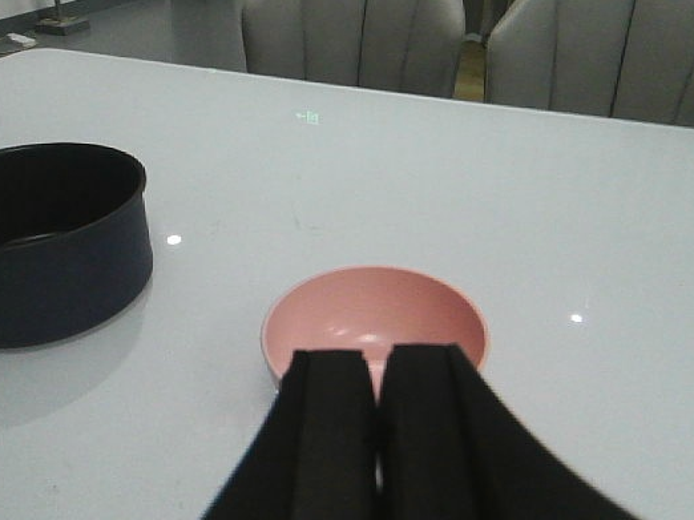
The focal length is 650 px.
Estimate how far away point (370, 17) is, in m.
1.385
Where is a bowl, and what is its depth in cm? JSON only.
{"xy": [370, 309], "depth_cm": 44.1}
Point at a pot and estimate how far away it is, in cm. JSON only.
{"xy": [48, 253], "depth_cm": 41.9}
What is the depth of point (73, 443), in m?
0.382
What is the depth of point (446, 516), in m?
0.084
